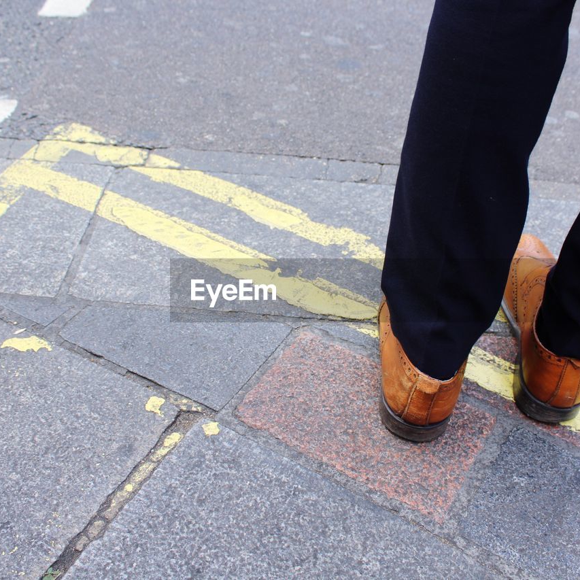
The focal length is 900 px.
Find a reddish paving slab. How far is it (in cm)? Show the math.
Location: (353, 430)
Endpoints: (263, 376), (464, 479)
Size in pixels = √((464 − 263)² + (479 − 376)²) = 226 px
Real size ≈ 25.6 cm
Depth = focal length × real size ÷ size in pixels = 900 × 25.6 ÷ 226 = 101.9 cm
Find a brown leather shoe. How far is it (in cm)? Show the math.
Location: (536, 362)
Endpoints: (521, 236), (556, 421)
Size in pixels = √((556 − 521)² + (421 − 236)²) = 188 px
Real size ≈ 21.7 cm
Depth = focal length × real size ÷ size in pixels = 900 × 21.7 ÷ 188 = 103.9 cm
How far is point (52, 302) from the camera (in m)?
1.15
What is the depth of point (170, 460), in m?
0.96
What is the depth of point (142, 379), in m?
1.05
